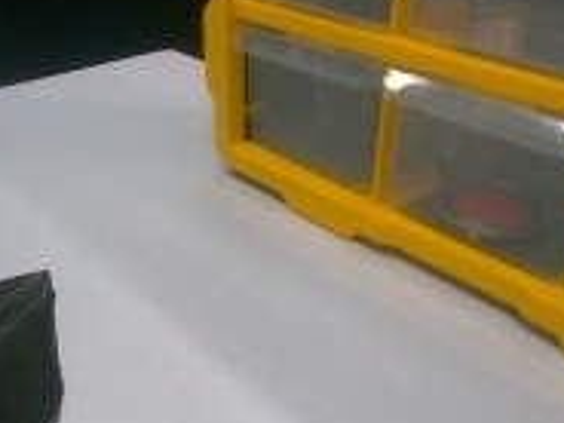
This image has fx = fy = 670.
Q: Work out which of point (421, 366) and point (197, 289) is closer to the camera.
A: point (421, 366)
Q: Work out which of point (62, 160) and point (329, 317) is closer to the camera.
A: point (329, 317)
Q: Work out which of point (179, 139) and point (427, 363) is closer to the camera.
A: point (427, 363)
